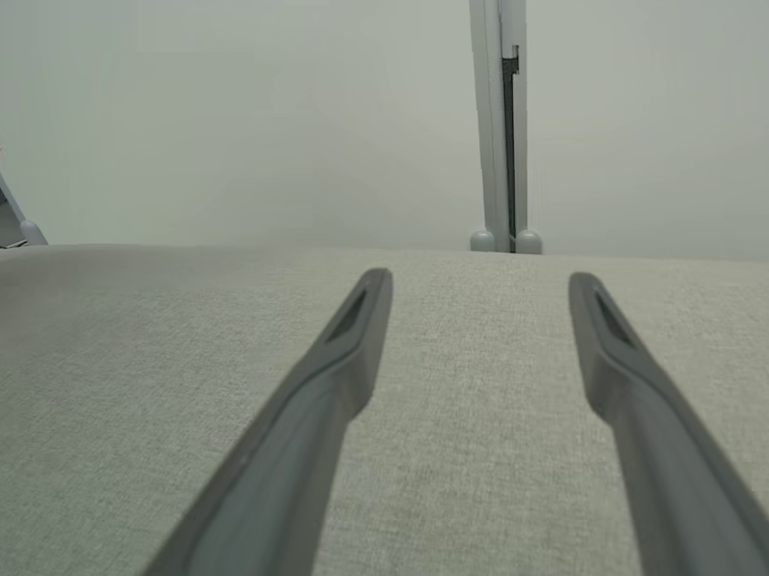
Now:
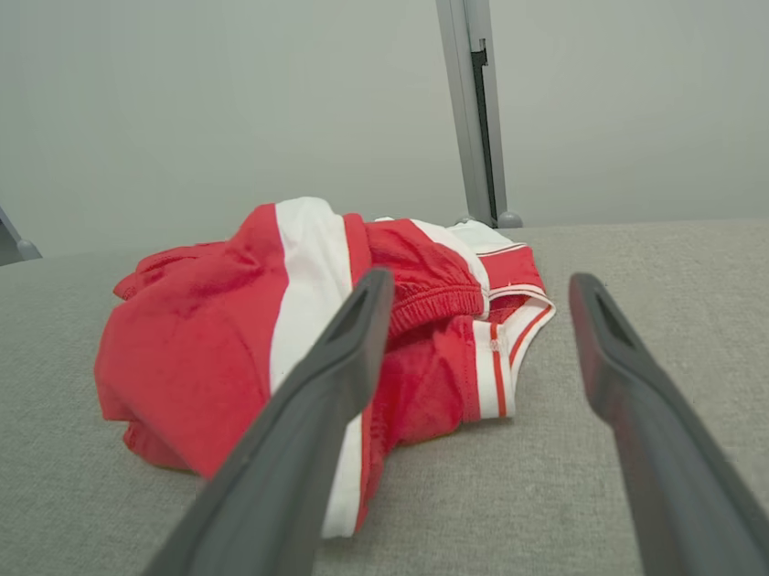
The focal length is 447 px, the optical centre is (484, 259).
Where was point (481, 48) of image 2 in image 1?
[513, 55]
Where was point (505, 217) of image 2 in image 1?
[524, 235]
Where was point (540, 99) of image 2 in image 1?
[572, 113]
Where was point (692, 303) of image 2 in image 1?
[751, 373]
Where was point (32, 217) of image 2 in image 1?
[36, 198]
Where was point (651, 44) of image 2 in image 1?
[697, 63]
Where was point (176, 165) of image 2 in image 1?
[184, 156]
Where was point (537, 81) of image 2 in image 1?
[570, 95]
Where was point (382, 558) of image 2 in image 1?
out of view
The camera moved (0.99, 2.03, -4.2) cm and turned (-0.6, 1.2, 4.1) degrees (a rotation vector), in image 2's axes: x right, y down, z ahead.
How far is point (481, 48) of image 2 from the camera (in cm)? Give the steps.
Same point in image 1: (513, 55)
Lens distortion: small
Without the rotation = (513, 55) rotated by (0.6, -1.2, -4.1) degrees = (489, 48)
Parallax in x = 489 − 481 = 8 px, too small to triangulate
Depth by eye ≈ 59.3 cm
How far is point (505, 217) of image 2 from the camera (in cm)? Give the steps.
Same point in image 1: (524, 235)
Lens distortion: small
Without the rotation = (524, 235) rotated by (0.6, -1.2, -4.1) degrees = (513, 228)
Parallax in y = 228 − 217 = 11 px
Pixels from centre = 228 − 259 = -31 px
Depth = (focal length × move down − pixels from centre × move ahead) ÷ parallax = (447 × 2.03 − (-31) × (-4.2)) ÷ 11 = (907.41 − 130.2) ÷ 11 = 777.21 ÷ 11 = 70.7 cm
